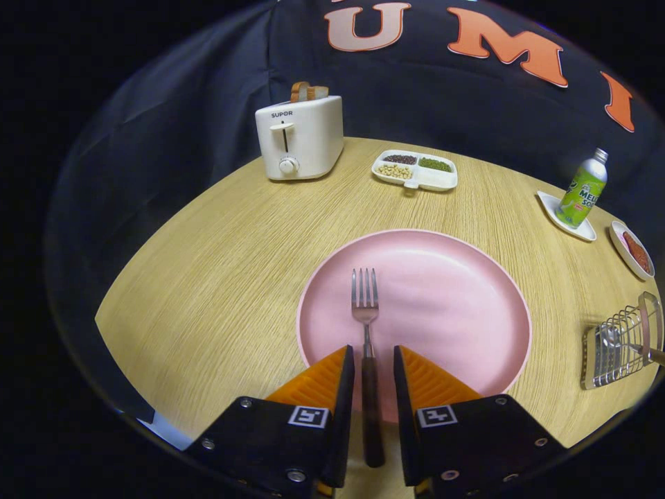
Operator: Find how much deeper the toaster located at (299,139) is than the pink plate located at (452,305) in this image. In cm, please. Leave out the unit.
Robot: 13
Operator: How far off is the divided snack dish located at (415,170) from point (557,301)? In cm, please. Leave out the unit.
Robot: 33
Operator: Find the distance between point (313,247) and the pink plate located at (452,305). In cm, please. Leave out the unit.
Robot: 17
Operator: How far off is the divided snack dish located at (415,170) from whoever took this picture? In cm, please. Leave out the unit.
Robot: 36
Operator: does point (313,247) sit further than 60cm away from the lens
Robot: no
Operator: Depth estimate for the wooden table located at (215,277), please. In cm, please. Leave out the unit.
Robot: 24
